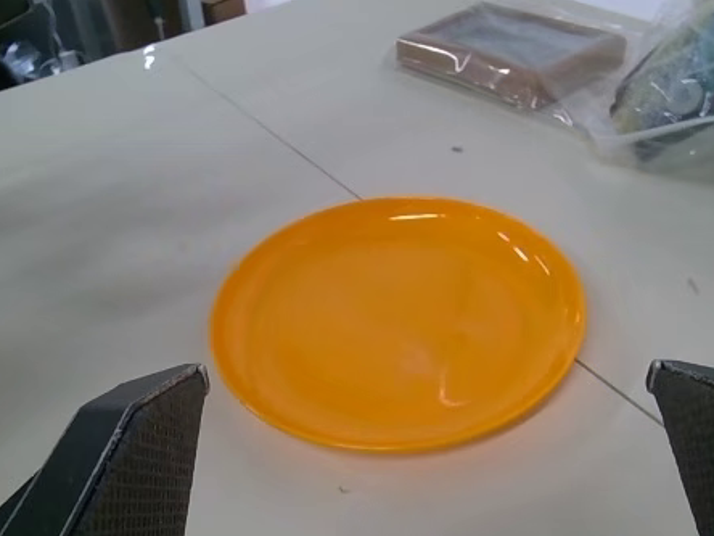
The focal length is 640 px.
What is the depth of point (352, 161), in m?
0.504
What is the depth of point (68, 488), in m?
0.065
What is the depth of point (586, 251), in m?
0.392
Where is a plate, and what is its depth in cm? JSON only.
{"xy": [391, 324], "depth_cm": 35.3}
